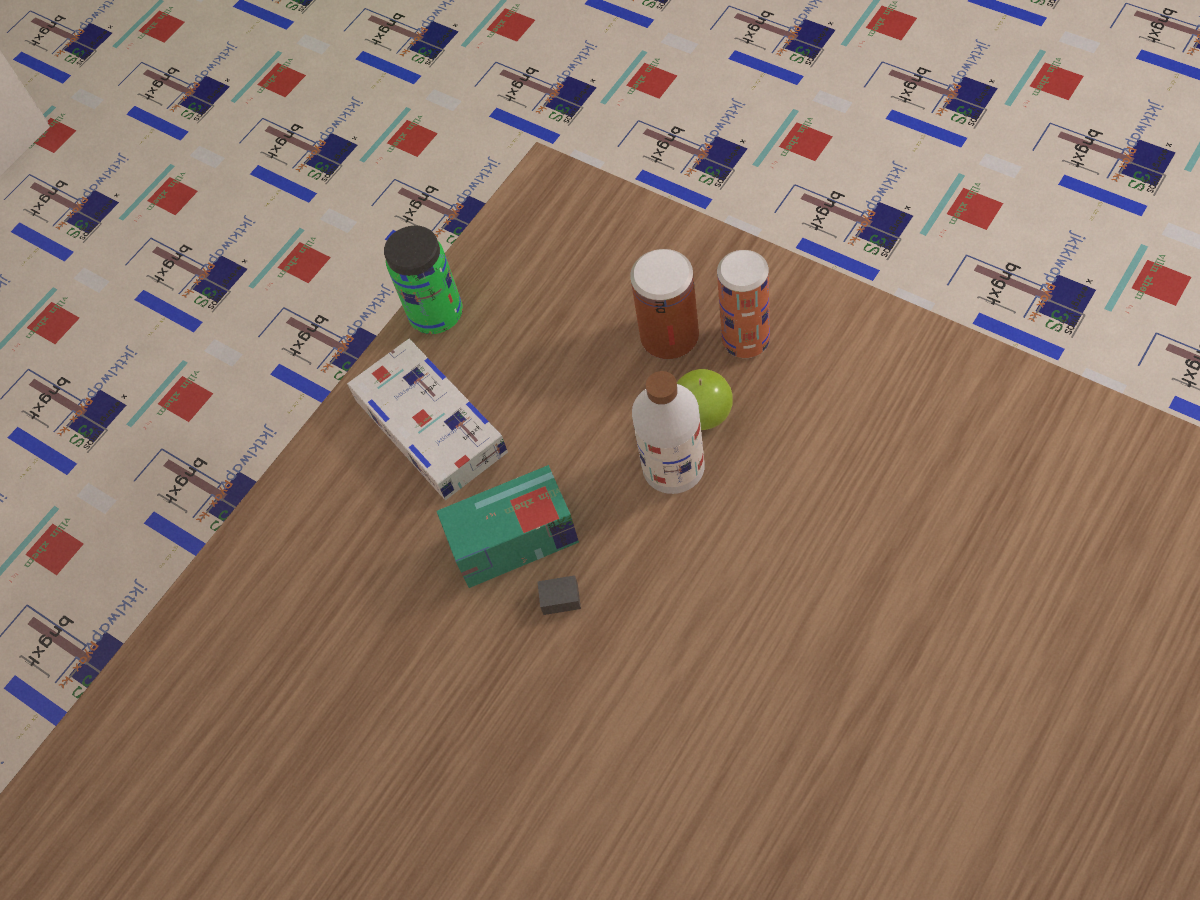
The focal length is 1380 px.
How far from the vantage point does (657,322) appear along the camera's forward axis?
1.47m

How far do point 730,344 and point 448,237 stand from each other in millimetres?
1074

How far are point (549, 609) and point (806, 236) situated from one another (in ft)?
3.88

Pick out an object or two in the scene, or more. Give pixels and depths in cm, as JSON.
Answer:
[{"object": "box", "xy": [428, 418], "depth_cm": 149.3}]

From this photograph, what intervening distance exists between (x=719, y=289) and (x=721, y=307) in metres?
0.03

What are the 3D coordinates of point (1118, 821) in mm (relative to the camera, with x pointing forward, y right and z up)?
(1242, 466, -334)

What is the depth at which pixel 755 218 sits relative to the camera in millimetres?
2406

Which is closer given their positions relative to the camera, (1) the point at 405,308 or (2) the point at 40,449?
(1) the point at 405,308

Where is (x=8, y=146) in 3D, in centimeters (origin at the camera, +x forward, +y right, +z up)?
(265.4, -113.6, 58.3)

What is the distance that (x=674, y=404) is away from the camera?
1342 mm

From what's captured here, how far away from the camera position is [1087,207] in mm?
2335

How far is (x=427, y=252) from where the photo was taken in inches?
58.69

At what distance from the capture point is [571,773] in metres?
1.32

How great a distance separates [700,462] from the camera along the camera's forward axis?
1.44 m

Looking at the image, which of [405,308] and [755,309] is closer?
[755,309]

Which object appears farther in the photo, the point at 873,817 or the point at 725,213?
the point at 725,213

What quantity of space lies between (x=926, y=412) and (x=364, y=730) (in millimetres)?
669

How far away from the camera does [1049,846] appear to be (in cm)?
123.9
